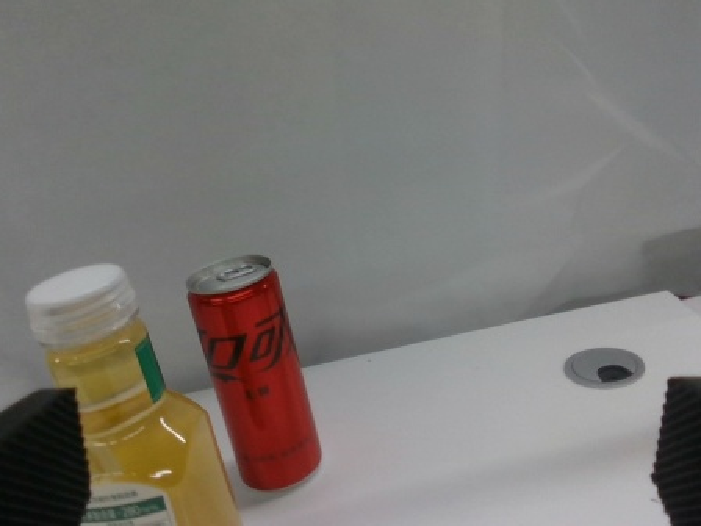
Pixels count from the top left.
Q: Suppose a leash fixed at the camera lets a toy go as far as the yellow bottle at (157, 471) at most. Could the toy get to the small round grey grommet at (603, 368)?
A: no
Q: If the yellow bottle at (157, 471) and the small round grey grommet at (603, 368) were towed in a line straight toward the camera, would the yellow bottle at (157, 471) be in front?
A: yes
Q: Would light from a torch held at the yellow bottle at (157, 471) have to travel right or left across the picture to reach the small round grey grommet at (603, 368)?
A: right
Q: Which way does the yellow bottle at (157, 471) slide in the picture if it's pulled toward the small round grey grommet at (603, 368), left or right?
A: right
Q: Sweeping sideways from the photo's centre, which direction gets you to the red can at (233, 298) before you hit the edge, right or left?
A: left
